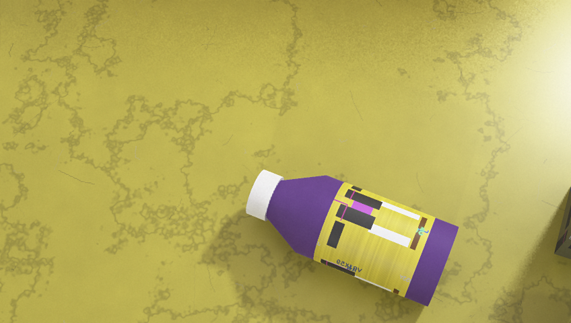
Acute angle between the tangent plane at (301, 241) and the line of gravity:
27°
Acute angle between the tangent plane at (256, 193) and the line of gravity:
68°
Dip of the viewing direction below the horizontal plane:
66°
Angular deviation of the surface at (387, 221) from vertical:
81°
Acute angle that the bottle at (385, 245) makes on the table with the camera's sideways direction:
24°
